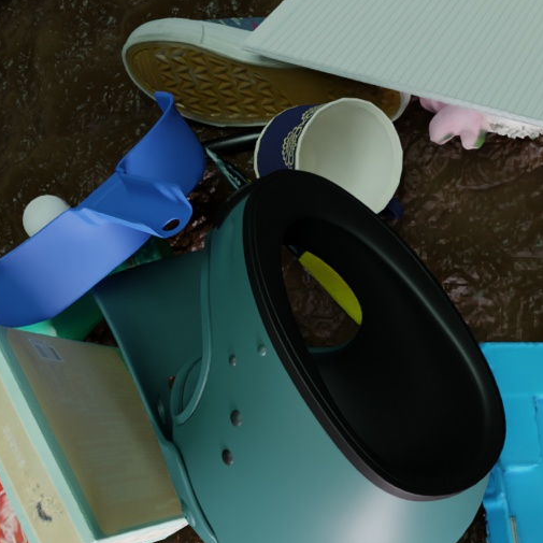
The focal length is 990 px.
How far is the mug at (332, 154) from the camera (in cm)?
72.3
